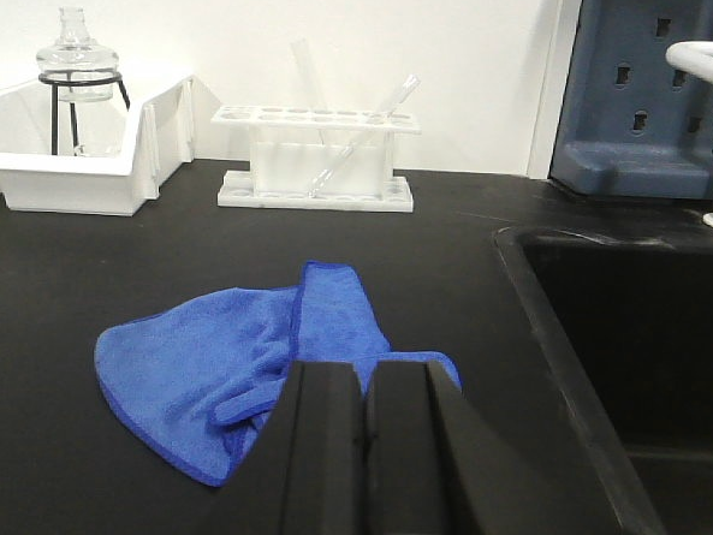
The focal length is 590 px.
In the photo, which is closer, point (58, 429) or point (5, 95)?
point (58, 429)

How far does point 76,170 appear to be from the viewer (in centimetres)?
57.8

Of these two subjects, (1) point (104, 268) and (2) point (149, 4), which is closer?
(1) point (104, 268)

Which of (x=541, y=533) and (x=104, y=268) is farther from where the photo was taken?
(x=104, y=268)

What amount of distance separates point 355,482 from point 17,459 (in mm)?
316

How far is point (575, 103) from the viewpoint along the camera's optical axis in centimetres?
73.6

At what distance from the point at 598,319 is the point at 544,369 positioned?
27.5 cm

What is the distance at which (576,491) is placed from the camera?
324 millimetres

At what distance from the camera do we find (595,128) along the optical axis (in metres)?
0.751

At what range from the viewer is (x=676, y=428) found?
72.1 centimetres

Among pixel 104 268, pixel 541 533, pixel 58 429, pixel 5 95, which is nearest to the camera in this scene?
pixel 541 533

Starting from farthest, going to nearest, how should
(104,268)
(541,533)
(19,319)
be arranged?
(104,268)
(19,319)
(541,533)

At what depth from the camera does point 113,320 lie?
45.4 cm

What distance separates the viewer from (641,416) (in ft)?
2.351

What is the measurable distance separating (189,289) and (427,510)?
44.4 centimetres

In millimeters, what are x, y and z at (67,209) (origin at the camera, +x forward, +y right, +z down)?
(620, -298, -60)

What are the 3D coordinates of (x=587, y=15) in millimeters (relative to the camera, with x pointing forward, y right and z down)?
(696, 274, -300)

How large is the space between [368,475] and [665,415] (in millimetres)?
740

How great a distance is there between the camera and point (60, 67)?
0.597 meters

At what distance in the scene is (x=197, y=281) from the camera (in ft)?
1.673

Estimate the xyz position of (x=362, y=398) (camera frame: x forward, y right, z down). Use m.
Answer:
(0.105, 0.001, 0.023)

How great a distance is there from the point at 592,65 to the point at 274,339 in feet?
1.784

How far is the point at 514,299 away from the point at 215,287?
0.829ft
